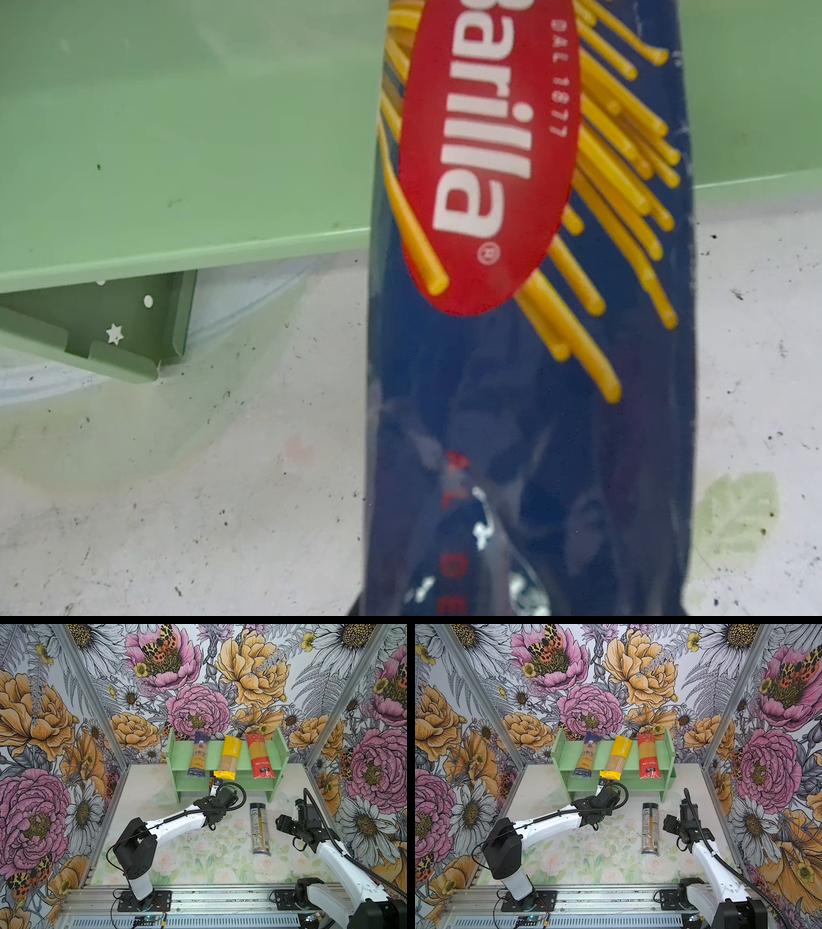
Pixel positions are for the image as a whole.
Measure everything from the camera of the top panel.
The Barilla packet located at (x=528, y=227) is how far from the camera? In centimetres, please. I'd estimate 6.8 centimetres.
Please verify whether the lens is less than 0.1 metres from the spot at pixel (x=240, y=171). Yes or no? no
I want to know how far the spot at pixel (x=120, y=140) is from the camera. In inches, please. The spot at pixel (x=120, y=140) sits about 7.5 inches away.
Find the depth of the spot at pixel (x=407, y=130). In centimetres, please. 7.9 centimetres or so.
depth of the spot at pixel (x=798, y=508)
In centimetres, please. The spot at pixel (x=798, y=508) sits about 19.5 centimetres away.
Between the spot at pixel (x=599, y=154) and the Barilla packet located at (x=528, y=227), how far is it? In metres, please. Estimated: 0.015 metres.
